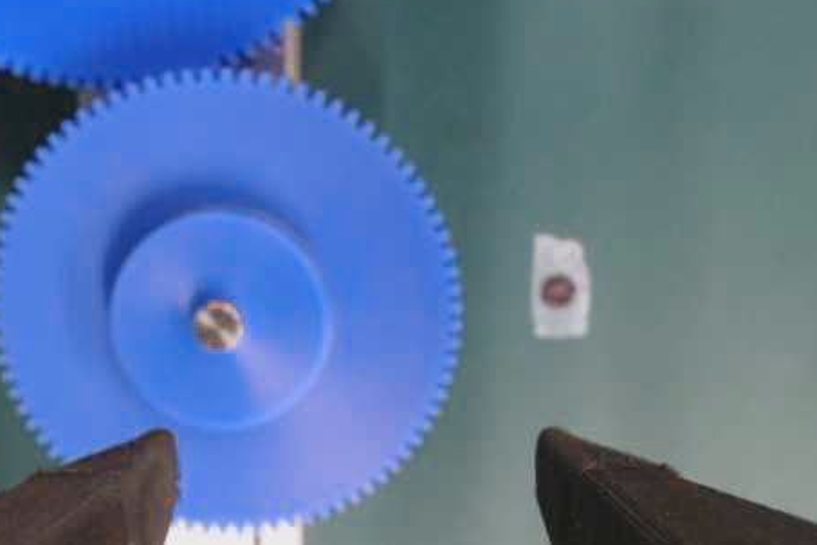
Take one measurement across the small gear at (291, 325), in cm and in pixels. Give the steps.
Physical size ≈ 12.7 cm
Endpoints: (14, 192), (443, 398)
Size in pixels = √((443 - 14)² + (398 - 192)²) = 476 px
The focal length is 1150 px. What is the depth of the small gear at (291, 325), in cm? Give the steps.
Distance from the camera = focal length × physical size / size in pixels = 1150 × 12.7 / 476 = 30.7 cm
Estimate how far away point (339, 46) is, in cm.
35.9
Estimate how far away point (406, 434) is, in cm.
31.7
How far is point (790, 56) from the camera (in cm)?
36.1
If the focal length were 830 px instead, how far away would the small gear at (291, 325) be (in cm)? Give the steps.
Distance from the camera = focal length × physical size / size in pixels = 830 × 12.7 / 476 = 22.1 cm
